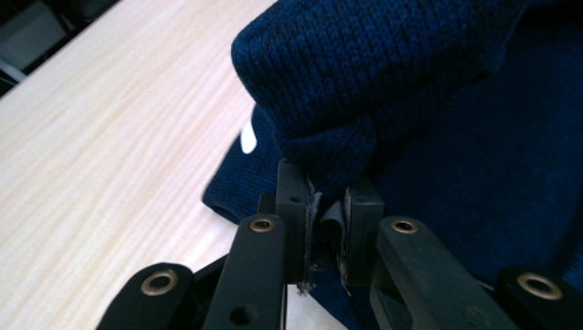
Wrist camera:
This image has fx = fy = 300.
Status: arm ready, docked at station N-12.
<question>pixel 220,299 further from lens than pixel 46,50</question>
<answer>No.</answer>
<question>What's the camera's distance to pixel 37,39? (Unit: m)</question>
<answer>1.267 m.</answer>
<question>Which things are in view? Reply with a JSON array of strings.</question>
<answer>["navy blue knit fabric", "black gripper jaws", "light wood-grain tabletop"]</answer>
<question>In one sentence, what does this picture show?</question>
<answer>A black two-jaw gripper is positioned at a folded piece of navy blue knit fabric on a light wood-grain table.</answer>
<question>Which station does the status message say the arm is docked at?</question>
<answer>The arm is docked at station N-12.</answer>
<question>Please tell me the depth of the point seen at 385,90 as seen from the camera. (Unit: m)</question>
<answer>0.076 m.</answer>
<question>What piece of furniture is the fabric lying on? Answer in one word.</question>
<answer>Table</answer>
